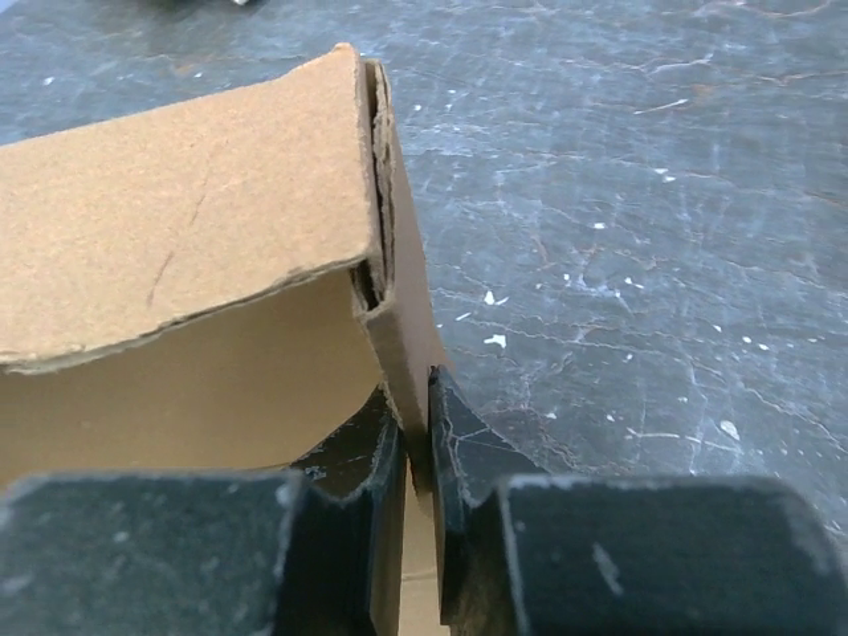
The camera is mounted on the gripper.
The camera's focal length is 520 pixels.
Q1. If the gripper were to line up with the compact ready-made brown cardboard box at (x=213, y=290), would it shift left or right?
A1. Going by the photo, left.

